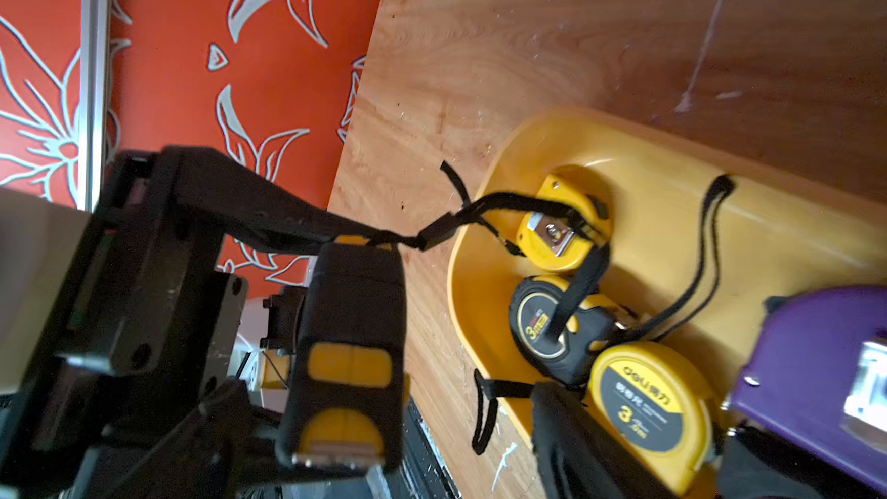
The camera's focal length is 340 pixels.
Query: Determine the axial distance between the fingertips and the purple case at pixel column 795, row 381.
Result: around 2.7 cm
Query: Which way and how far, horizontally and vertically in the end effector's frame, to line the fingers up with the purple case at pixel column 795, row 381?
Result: 15.2 cm to the right and 2.5 cm down
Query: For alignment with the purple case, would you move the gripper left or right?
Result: right
